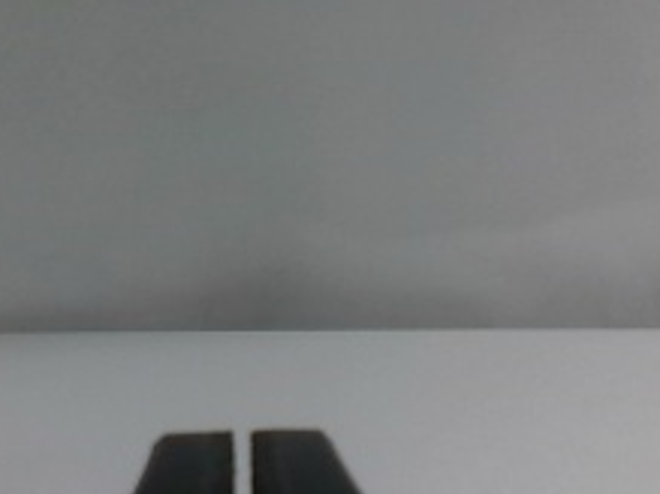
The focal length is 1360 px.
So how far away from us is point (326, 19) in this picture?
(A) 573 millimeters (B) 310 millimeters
A
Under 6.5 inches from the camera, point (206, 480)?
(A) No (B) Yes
B
